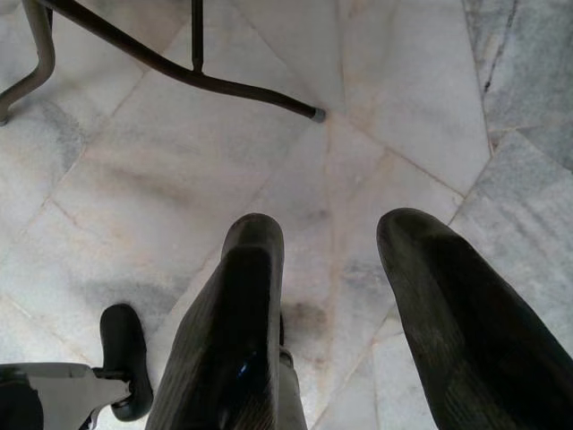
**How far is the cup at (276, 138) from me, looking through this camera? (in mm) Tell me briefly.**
The camera can't see the cup from here.

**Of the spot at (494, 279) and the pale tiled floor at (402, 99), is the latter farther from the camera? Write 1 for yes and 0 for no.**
1

